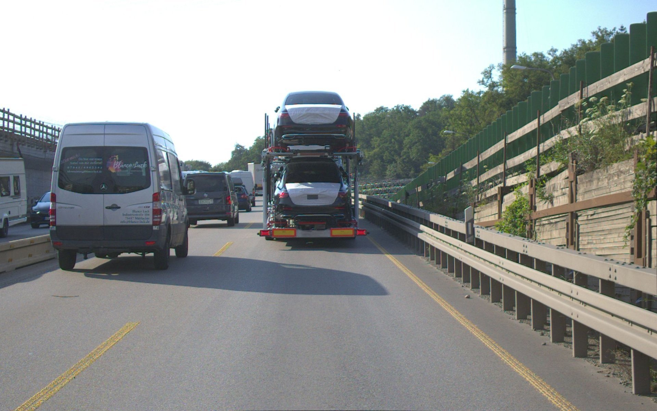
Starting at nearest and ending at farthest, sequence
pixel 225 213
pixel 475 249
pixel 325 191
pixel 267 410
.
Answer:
pixel 267 410, pixel 475 249, pixel 325 191, pixel 225 213

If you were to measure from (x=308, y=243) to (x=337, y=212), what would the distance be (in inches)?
108

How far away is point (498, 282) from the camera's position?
16.8 m

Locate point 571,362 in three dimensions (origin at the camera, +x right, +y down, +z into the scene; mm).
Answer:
(2215, 1446, 10569)

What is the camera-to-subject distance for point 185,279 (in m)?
19.1

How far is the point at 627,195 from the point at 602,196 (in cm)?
110

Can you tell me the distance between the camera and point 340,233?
89.3 feet

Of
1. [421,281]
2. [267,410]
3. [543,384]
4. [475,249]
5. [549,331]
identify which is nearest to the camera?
[267,410]

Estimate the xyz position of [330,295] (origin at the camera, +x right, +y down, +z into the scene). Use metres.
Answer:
(0.06, 1.32, 16.58)

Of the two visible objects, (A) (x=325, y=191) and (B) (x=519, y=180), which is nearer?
(B) (x=519, y=180)

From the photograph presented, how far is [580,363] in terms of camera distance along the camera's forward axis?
10.5 m

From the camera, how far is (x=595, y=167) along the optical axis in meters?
13.9

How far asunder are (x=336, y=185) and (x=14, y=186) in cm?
1419

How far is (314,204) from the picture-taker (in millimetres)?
27041

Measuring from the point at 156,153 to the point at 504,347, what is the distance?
379 inches

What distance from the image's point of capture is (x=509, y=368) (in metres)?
10.2

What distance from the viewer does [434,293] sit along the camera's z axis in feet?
56.2

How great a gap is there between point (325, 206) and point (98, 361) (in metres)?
16.7

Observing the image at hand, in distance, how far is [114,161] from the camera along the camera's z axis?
771 inches

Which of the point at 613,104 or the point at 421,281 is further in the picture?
the point at 421,281

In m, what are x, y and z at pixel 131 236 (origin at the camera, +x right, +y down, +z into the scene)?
(-3.24, 0.58, 19.56)

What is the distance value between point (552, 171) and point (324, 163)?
39.8 feet
